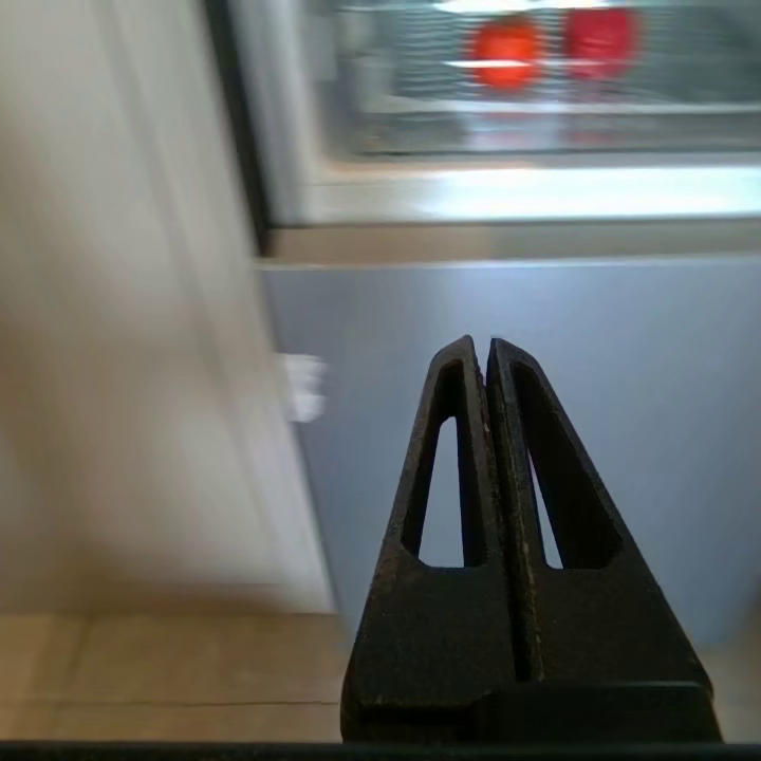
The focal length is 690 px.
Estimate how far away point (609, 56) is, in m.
0.614
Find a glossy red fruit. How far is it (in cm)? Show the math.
Position in the image: (608, 40)
Endpoints: (564, 43), (637, 43)
Size in the image = 637 - 564 = 73 px
Physical size ≈ 6.7 cm
Distance = focal length × physical size / size in the image = 690 × 6.7 / 73 = 63.3 cm
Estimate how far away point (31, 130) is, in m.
0.593
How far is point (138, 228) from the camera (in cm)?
66.6
